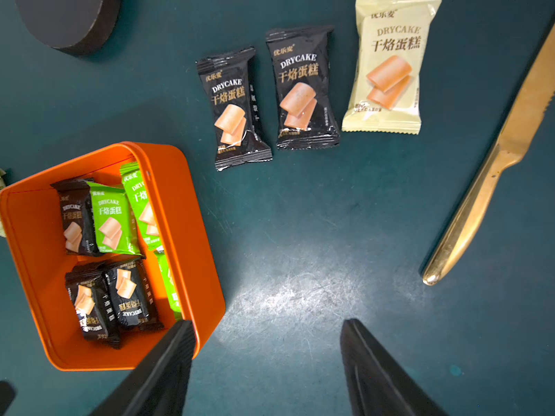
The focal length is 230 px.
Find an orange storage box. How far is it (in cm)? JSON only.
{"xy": [29, 204], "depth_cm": 25.7}
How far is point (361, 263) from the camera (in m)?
0.205
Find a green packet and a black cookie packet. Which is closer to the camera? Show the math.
Green packet: pixel (112, 213), depth ≈ 25.2 cm
Black cookie packet: pixel (308, 129), depth ≈ 18.6 cm
Depths: 18.6 < 25.2
Closer to the camera: black cookie packet
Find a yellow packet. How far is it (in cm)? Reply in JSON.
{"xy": [392, 22], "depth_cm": 16.3}
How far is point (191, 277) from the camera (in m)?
0.207
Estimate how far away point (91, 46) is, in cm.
23.7
